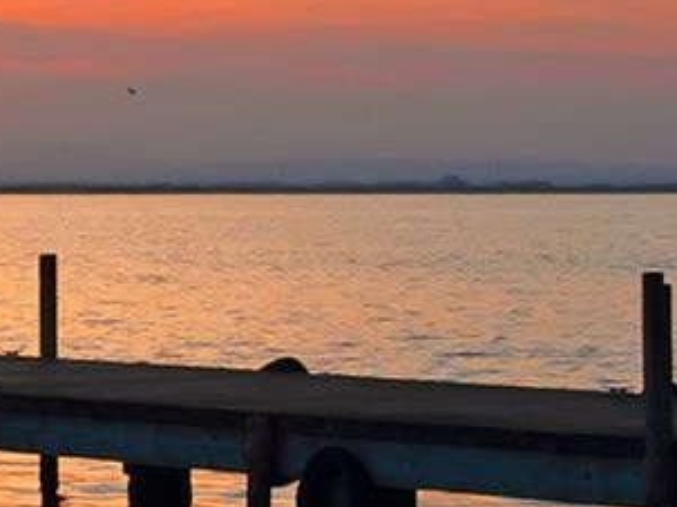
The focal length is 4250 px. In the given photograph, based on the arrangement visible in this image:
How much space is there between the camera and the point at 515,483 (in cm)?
1956

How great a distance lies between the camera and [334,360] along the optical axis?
52.5 meters

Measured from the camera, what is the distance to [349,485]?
20.5 metres

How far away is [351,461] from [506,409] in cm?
117

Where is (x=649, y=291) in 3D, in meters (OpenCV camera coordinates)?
(1.44, 0.18, 19.87)

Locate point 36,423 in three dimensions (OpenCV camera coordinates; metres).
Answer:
(-1.63, 0.92, 22.89)

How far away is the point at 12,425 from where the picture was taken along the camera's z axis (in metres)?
23.1

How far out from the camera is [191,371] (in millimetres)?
25683

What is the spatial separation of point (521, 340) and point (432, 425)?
3874 centimetres

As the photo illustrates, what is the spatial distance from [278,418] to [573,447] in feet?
6.97

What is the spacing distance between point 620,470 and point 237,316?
50.9 meters

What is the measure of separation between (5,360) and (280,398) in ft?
15.9

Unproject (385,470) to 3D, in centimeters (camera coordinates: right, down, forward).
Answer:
(22, 104, 2035)

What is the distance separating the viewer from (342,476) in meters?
20.4

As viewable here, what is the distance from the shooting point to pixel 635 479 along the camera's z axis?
62.4ft

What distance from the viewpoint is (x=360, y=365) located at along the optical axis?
2017 inches

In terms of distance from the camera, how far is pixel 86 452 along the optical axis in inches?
885
